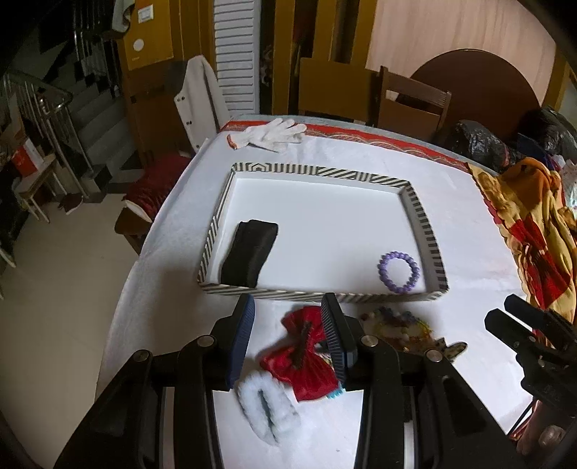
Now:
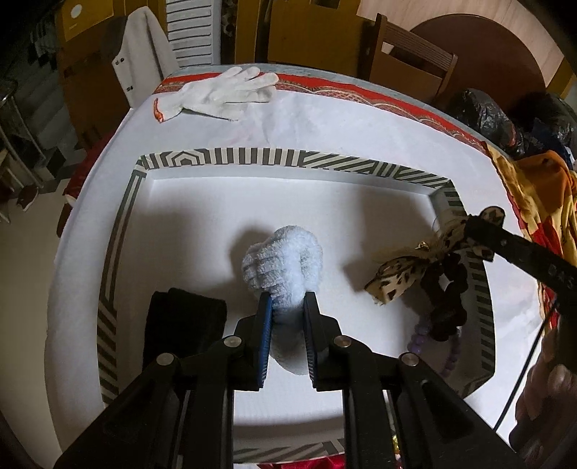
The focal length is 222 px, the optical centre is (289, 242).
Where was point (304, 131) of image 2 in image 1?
[321, 160]
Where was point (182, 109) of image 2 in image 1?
[249, 143]
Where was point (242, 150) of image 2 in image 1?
[287, 165]
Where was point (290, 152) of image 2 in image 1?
[311, 167]
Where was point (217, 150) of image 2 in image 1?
[275, 164]
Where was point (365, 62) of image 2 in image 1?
[375, 108]
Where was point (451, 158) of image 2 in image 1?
[426, 175]
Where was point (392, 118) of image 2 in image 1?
[382, 151]
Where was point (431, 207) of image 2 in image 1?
[400, 202]
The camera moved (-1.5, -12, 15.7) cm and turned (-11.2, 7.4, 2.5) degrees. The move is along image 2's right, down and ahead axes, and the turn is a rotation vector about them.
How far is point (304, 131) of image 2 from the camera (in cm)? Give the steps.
In image 1: (321, 160)
Lens distortion: too large to triangulate
Depth ≈ 24.5 cm
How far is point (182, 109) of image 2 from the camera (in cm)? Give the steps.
In image 1: (249, 143)
Lens distortion: too large to triangulate
Depth ≈ 23.5 cm
